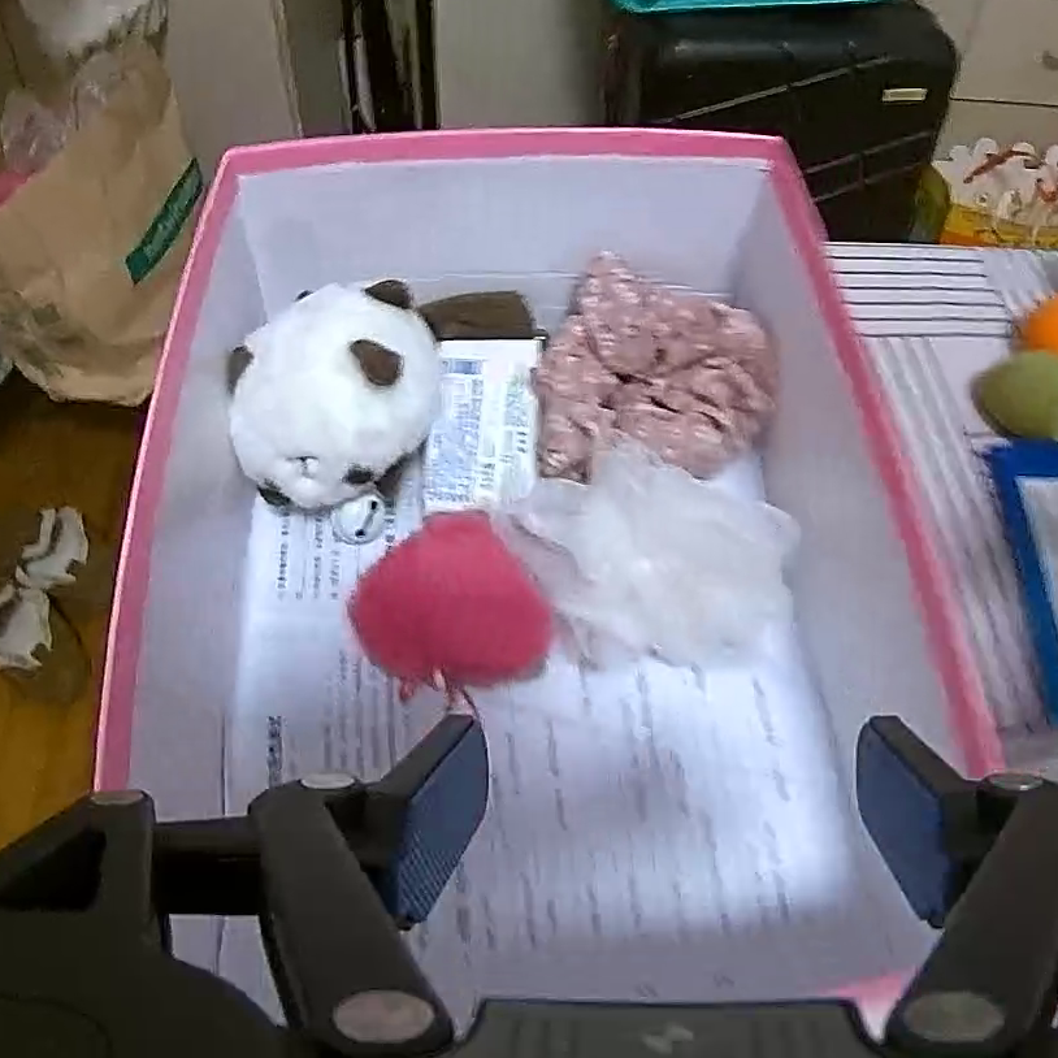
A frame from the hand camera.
<question>Pulling the green ball near 1036,394 toward the side edge of the photo it's closest to: left or right?</question>
<answer>Right.</answer>
<question>If the red fluffy ball near 454,612 is struck on the side facing toward the pink floral scrunchie near 659,378, which way does it get knocked from the camera's view, right or left?</question>
<answer>Left.</answer>
<question>Tap the red fluffy ball near 454,612 on its left side, camera view. Does the red fluffy ball near 454,612 end up closer or farther, relative to the pink floral scrunchie near 659,378?</question>
<answer>Closer.</answer>
<question>If this photo were rotated a quarter turn clockwise, which part would the black suitcase near 783,86 end up in, top or bottom?</question>
<answer>Bottom.</answer>
